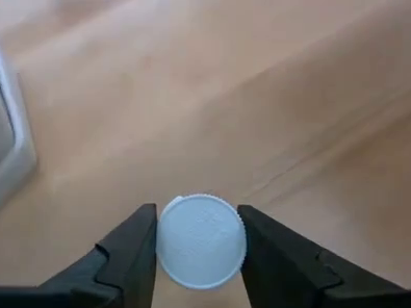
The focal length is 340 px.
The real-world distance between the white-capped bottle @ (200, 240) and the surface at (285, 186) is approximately 10 cm.
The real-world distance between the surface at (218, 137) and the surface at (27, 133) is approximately 11 cm.
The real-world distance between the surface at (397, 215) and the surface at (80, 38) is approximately 21 cm.
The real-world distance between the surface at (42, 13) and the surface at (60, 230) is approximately 14 cm.
